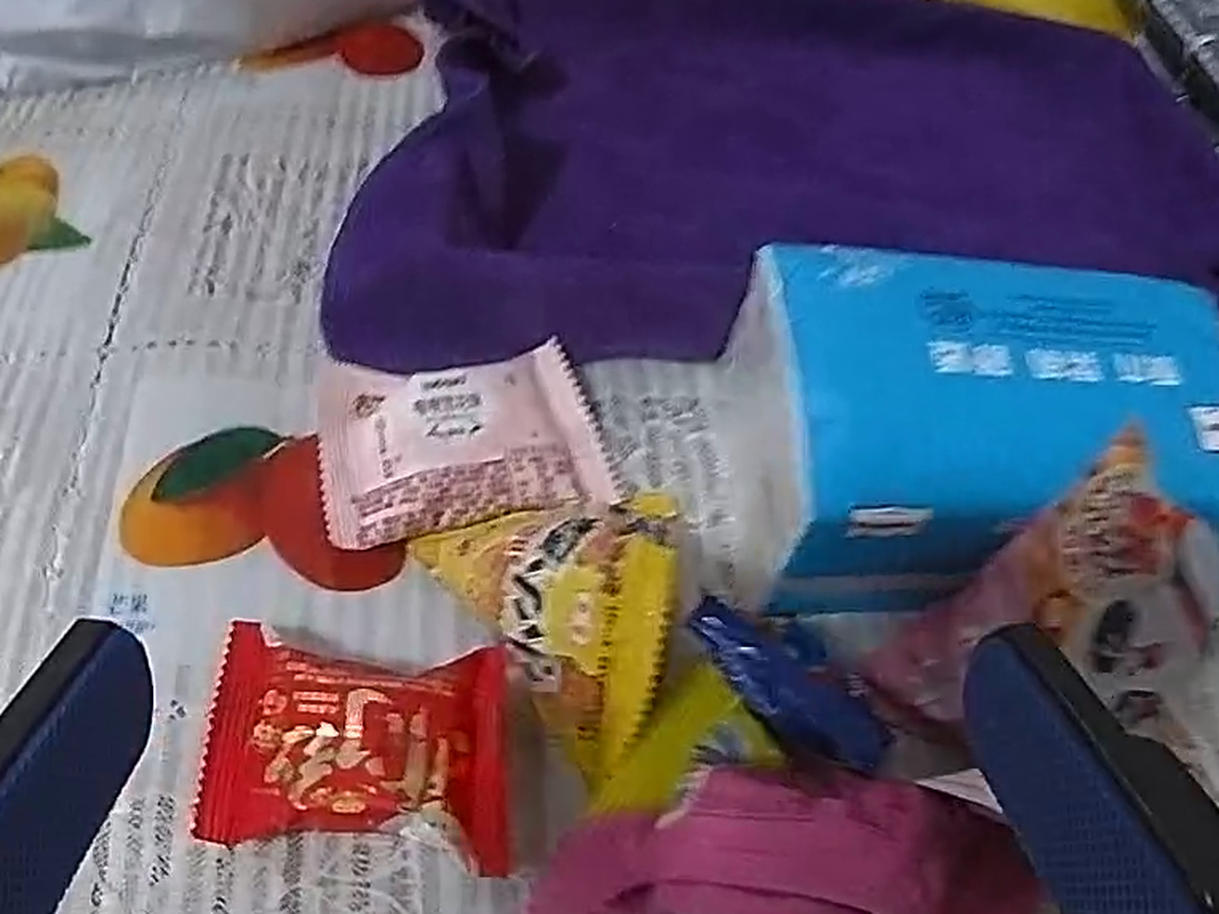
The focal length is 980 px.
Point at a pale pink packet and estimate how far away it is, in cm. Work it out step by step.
Position in the image: (459, 441)
Edges: (320, 454), (595, 424)
Span in pixels = √((595 − 320)² + (454 − 424)²) = 277 px
Real span ≈ 7.7 cm
Distance from the camera = focal length × real span / span in pixels = 980 × 7.7 / 277 = 27.2 cm
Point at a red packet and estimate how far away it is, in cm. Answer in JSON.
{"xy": [345, 750], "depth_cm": 19.5}
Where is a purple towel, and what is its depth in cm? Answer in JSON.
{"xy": [782, 171], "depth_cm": 37.2}
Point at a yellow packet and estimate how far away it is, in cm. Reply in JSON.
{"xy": [593, 585], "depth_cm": 19.1}
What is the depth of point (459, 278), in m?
0.279
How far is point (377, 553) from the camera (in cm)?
25.5
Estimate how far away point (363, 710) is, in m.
0.201
